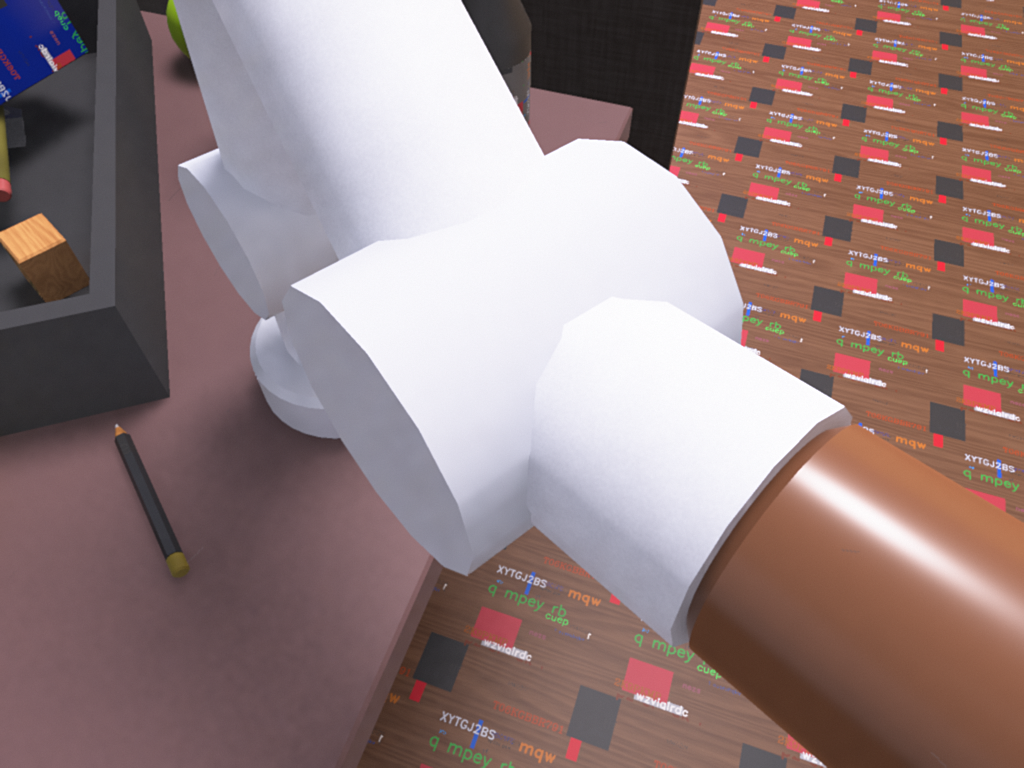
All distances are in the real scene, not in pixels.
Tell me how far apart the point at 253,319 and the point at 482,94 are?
0.33 meters

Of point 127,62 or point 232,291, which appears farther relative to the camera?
point 127,62

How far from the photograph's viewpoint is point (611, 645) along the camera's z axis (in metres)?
0.97

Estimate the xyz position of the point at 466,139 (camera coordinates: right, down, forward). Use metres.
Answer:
(-0.010, -0.052, 0.161)

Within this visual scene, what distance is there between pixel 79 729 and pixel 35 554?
3.68 inches

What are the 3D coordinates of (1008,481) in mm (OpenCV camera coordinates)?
(721, 142, 1110)

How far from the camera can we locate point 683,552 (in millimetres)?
126

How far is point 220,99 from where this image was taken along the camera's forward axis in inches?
10.42

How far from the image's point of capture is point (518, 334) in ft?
0.47

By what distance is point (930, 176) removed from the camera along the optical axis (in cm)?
153.4

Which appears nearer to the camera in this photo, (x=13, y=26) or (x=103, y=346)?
(x=103, y=346)

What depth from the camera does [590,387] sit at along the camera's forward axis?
14.0 cm

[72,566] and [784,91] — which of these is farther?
[784,91]

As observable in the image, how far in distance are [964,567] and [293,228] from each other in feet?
0.87

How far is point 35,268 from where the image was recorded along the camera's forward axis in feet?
1.46

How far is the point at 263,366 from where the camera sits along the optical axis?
398 mm

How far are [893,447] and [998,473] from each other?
1.18 metres
